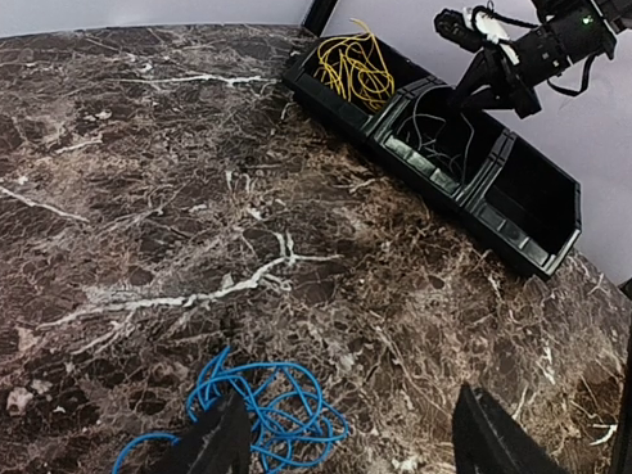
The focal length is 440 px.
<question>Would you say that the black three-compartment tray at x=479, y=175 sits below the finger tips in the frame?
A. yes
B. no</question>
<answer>B</answer>
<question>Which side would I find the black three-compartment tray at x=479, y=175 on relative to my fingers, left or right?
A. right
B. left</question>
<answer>A</answer>
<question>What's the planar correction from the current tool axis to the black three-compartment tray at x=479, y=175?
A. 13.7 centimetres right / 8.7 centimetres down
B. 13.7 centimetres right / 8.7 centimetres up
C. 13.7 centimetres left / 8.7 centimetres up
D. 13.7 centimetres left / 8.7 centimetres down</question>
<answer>A</answer>
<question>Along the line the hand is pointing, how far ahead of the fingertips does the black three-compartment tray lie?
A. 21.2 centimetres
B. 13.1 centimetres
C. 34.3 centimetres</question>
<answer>C</answer>
